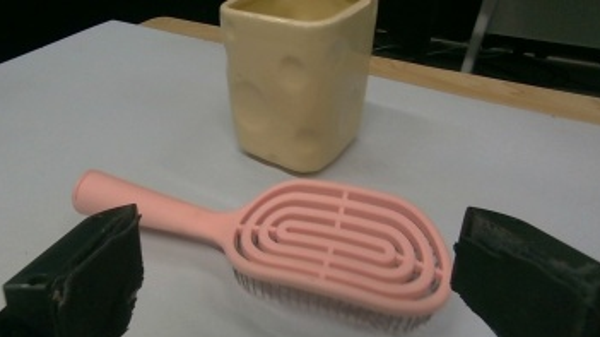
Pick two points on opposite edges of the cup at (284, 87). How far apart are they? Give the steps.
True size ≈ 9.8 cm
Opposite edges: (228, 87), (366, 87)
Apparent size = 366 − 228 = 138 px
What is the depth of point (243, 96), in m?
0.256
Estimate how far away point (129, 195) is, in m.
0.229
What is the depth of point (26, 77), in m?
0.441
